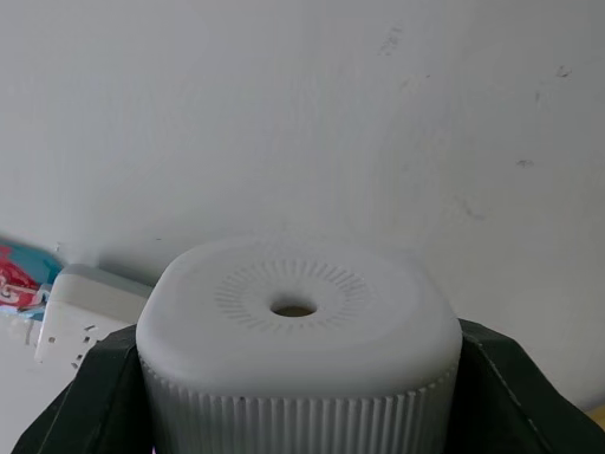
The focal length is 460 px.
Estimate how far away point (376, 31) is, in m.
0.190
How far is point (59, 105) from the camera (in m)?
0.228
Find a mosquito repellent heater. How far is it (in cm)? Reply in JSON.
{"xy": [299, 360], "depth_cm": 6.7}
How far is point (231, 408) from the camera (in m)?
0.067
